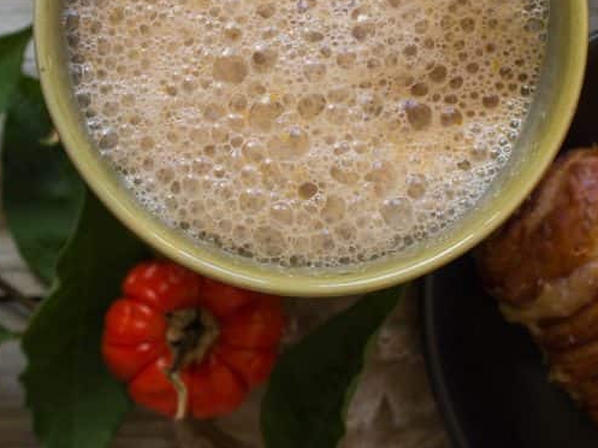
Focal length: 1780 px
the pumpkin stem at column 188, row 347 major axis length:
1.0 inches.
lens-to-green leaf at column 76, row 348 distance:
15.4 inches.
